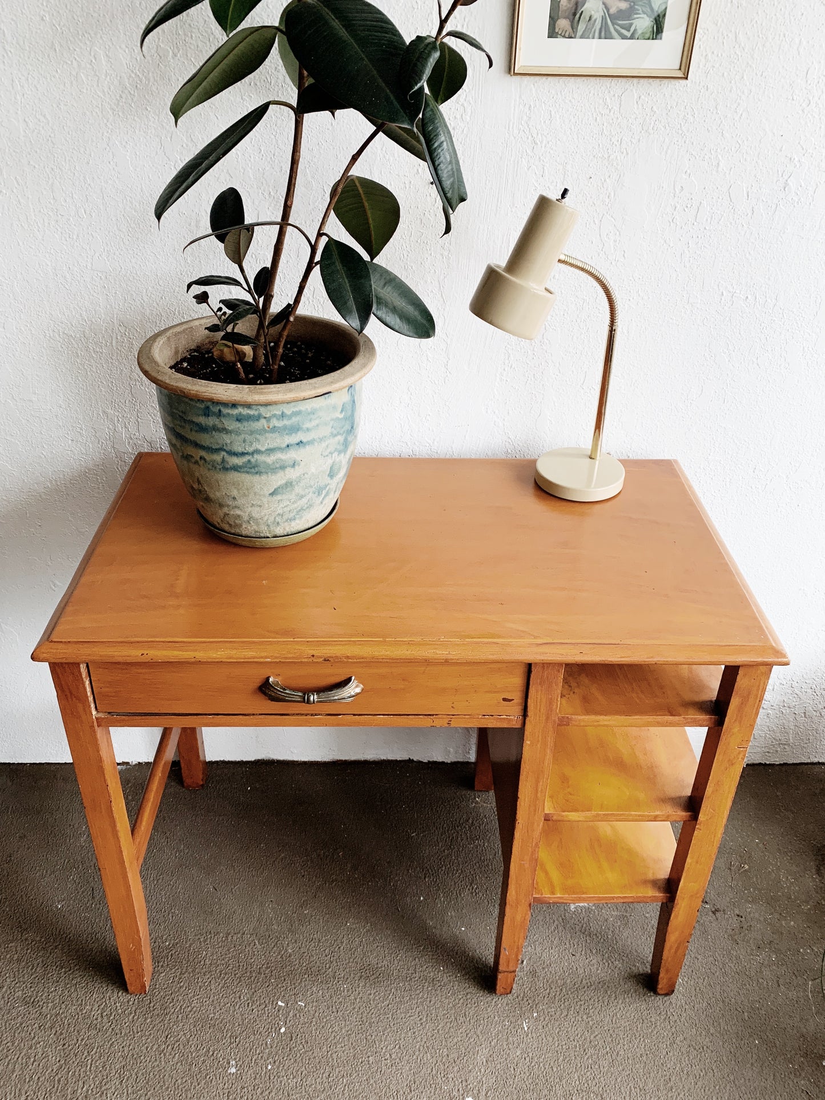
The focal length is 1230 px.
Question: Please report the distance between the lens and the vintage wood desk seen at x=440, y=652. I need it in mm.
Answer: about 1585 mm

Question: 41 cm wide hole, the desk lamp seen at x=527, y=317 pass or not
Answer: yes

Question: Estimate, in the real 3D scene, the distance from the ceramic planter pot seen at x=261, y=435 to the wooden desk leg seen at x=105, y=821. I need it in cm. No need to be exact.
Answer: about 60 cm

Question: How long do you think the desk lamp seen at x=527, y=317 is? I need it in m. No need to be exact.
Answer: about 0.41 m

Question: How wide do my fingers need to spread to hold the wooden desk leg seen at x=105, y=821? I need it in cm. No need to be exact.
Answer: about 5 cm

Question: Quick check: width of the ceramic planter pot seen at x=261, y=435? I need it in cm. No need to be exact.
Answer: about 32 cm

